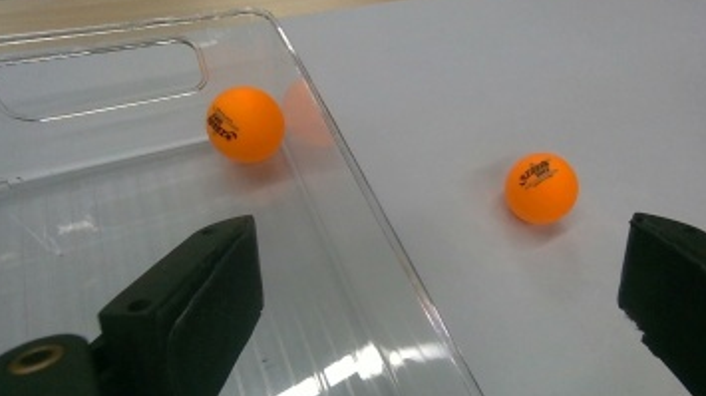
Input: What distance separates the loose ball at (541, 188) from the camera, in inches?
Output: approximately 9.0 in
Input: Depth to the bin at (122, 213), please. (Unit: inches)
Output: approximately 8.7 in
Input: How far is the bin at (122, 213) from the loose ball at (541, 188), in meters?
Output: approximately 0.218 m
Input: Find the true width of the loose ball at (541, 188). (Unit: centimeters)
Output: approximately 3.8 cm
